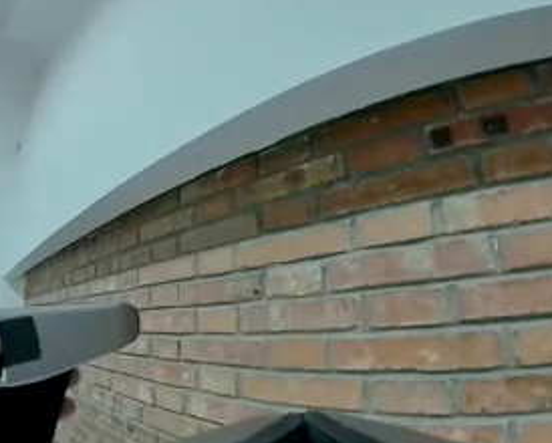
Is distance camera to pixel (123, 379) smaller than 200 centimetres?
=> yep
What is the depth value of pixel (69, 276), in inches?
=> 42.9 inches
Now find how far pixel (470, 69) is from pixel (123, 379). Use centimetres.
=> 98.1 centimetres
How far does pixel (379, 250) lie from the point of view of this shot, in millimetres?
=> 402 millimetres
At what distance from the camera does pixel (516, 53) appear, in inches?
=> 11.2 inches
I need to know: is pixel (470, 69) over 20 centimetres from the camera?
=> yep
